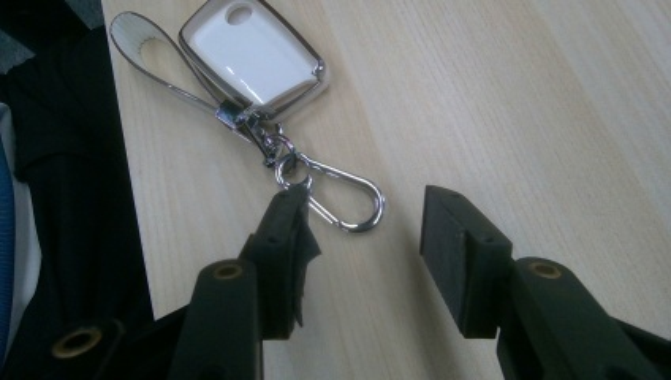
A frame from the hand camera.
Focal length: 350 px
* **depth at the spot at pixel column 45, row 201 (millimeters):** 191
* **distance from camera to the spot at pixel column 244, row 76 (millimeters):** 143
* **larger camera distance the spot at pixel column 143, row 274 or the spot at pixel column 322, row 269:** spot at pixel column 143, row 274
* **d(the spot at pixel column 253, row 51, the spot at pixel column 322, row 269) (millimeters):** 95
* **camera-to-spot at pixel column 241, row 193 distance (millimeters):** 143
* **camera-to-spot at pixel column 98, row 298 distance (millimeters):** 191
